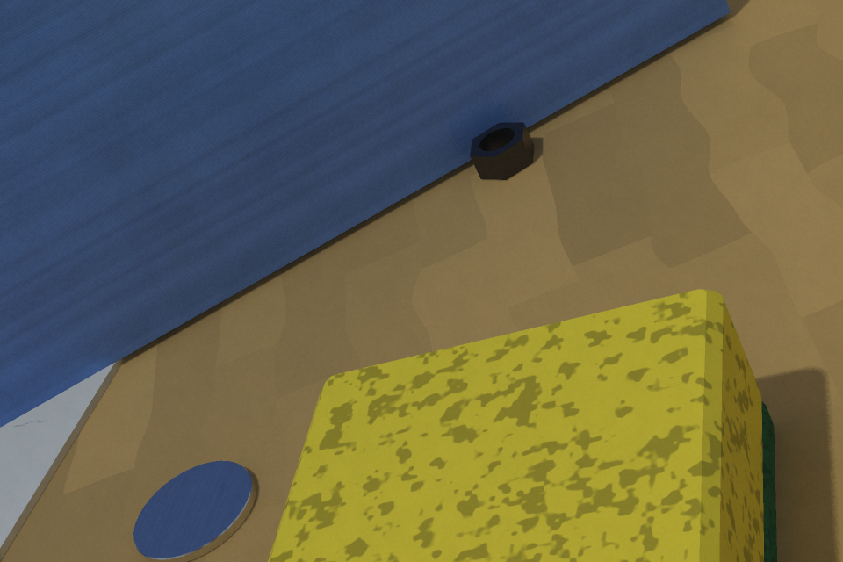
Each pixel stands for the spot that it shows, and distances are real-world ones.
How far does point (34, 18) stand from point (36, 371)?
82 millimetres

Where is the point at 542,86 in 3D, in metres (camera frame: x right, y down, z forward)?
(0.028, -0.045, 0.367)

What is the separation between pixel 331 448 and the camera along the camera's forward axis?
253 millimetres

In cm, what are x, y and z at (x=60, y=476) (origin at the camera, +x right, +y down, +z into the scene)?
(-7.7, 4.2, 33.9)

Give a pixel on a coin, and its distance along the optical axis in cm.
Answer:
(194, 512), 30.5 cm

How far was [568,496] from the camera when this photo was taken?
0.726 feet

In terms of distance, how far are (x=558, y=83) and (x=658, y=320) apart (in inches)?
5.29

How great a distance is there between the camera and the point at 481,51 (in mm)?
359

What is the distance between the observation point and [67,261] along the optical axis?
350 millimetres

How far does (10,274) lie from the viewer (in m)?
0.347

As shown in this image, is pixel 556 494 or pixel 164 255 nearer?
pixel 556 494

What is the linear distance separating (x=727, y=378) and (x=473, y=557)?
0.154 feet

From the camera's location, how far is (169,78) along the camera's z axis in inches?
13.35

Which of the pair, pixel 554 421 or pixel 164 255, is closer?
pixel 554 421

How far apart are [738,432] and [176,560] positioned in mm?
116

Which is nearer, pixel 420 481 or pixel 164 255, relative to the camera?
pixel 420 481

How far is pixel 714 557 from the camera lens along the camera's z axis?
0.667 feet

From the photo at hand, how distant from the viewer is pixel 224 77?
1.125ft
